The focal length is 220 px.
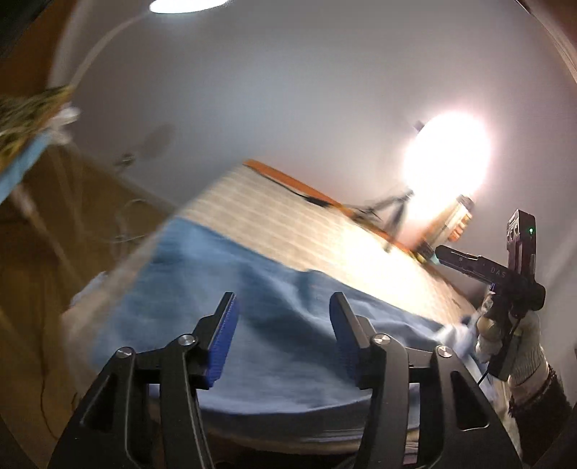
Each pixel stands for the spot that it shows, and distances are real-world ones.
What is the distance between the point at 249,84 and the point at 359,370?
23.66 inches

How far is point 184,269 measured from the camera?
22.7 centimetres

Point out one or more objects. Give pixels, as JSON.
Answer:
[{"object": "pale knit glove", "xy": [522, 346]}]

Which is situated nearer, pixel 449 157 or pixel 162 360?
pixel 162 360

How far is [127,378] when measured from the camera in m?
0.050

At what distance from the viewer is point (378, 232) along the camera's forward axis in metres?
0.605

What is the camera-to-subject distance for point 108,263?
47.0 centimetres

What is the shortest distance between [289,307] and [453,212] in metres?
0.596

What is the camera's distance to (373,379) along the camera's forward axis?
0.210 ft

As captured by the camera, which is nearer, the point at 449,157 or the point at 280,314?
the point at 280,314

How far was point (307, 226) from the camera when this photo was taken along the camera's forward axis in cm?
44.2

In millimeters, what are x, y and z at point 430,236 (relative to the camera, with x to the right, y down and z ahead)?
(451, -15, 595)

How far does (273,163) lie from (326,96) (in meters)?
0.231

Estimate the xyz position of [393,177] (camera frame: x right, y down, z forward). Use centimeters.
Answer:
(30.0, -17.8, 55.1)

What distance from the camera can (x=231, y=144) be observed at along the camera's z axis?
0.560 m

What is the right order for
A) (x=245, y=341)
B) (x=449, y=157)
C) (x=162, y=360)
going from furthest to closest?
(x=449, y=157) > (x=245, y=341) > (x=162, y=360)

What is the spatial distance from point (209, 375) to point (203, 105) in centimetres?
63.4

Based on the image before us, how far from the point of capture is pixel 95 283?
16.4cm
